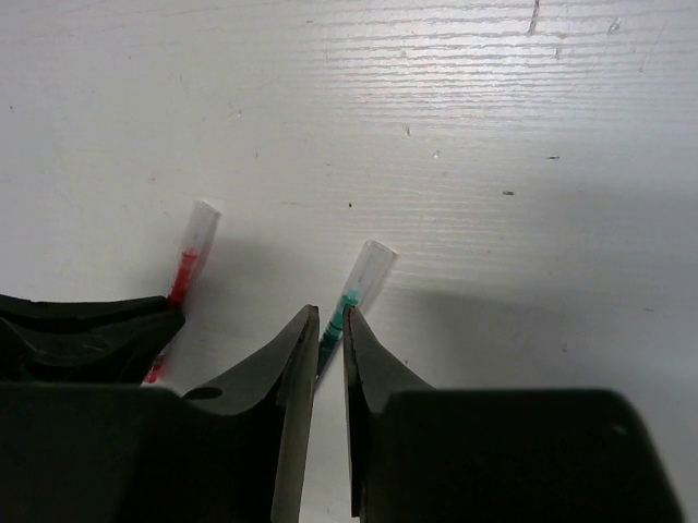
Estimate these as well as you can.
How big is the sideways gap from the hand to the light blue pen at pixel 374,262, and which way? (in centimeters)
1.8 cm right.
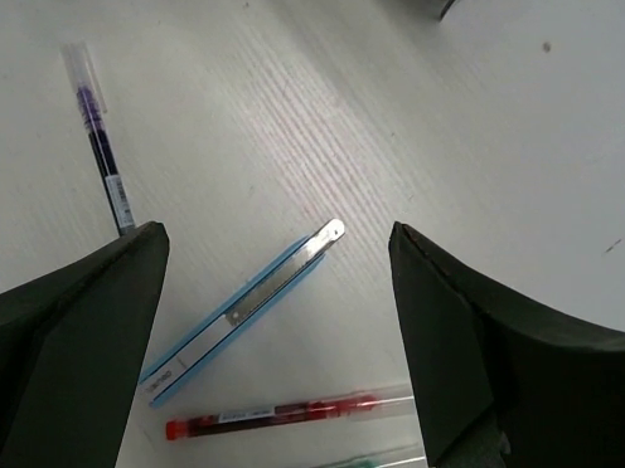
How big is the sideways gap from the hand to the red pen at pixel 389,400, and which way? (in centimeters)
5.7 cm right.
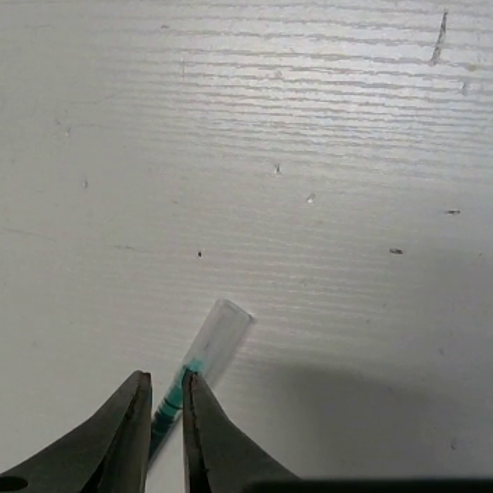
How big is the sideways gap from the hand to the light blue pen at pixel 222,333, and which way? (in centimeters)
1.9 cm right.
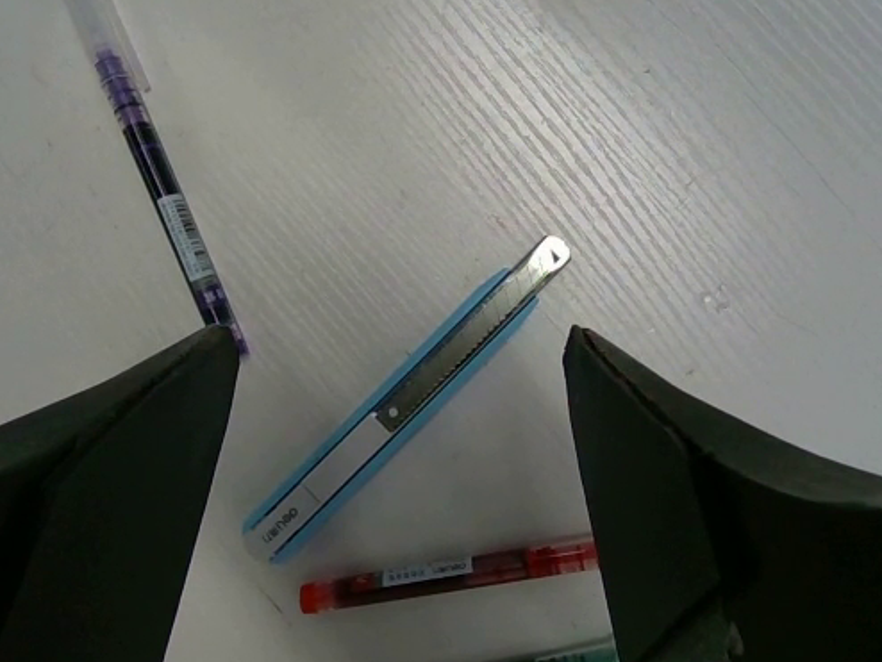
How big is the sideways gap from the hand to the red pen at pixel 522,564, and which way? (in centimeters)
3.6 cm right.
